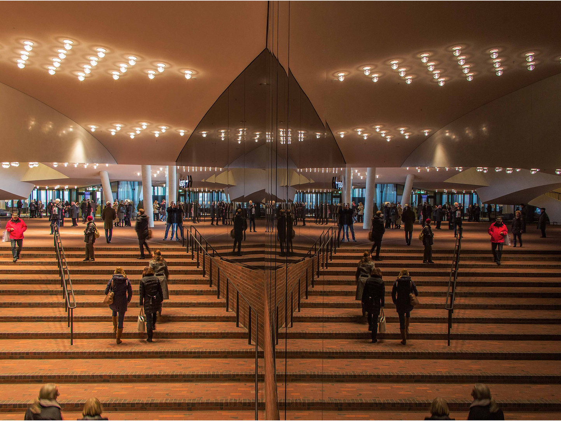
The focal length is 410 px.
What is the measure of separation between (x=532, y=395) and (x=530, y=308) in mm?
3419

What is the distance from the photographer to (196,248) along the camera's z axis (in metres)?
14.2

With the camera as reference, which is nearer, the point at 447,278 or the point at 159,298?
the point at 159,298

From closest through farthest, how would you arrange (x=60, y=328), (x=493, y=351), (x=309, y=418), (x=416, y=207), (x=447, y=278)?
1. (x=309, y=418)
2. (x=493, y=351)
3. (x=60, y=328)
4. (x=447, y=278)
5. (x=416, y=207)

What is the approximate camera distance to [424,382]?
6497 mm

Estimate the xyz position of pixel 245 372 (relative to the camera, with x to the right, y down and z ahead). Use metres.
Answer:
(-0.62, 2.85, 7.26)

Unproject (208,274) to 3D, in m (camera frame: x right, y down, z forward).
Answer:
(-2.14, 1.89, 12.26)

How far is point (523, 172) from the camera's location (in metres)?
14.3

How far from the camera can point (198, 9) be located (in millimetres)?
7772

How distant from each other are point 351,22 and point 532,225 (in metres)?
7.41

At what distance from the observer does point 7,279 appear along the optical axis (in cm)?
1119

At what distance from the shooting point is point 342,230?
14890mm

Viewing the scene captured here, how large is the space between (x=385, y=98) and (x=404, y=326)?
6.39m

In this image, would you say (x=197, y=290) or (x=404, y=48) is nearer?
(x=404, y=48)

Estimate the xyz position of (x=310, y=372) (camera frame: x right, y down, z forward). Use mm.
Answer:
(510, 2746, 7033)

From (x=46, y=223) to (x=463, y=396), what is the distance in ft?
94.3

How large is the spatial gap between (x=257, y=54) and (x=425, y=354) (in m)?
7.57

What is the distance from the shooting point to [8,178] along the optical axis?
29304 millimetres

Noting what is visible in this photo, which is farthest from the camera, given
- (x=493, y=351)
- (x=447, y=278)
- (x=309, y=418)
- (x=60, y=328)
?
(x=447, y=278)

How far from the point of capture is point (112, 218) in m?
15.3

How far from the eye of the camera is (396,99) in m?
11.4

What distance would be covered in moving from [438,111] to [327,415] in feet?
29.7
